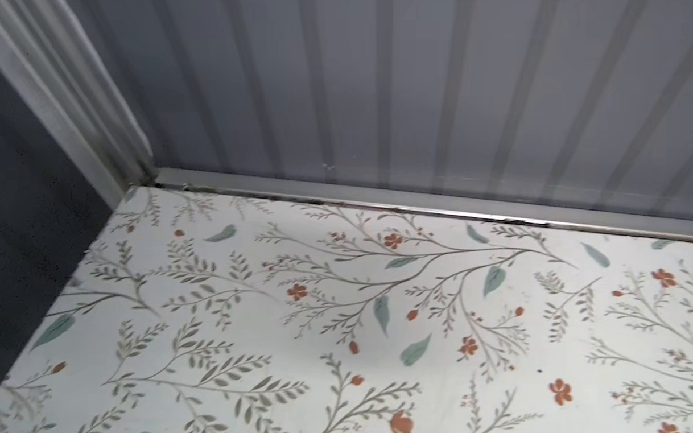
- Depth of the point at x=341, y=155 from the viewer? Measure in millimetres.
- Maybe 394 mm.
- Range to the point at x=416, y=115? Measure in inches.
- That's 13.5 in.
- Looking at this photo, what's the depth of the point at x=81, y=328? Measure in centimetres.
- Approximately 31.4 cm.
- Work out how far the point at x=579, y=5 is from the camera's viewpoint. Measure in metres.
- Around 0.253 m.
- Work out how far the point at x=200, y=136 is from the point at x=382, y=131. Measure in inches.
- About 7.3 in apart.
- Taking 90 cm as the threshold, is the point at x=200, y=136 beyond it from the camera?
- No.
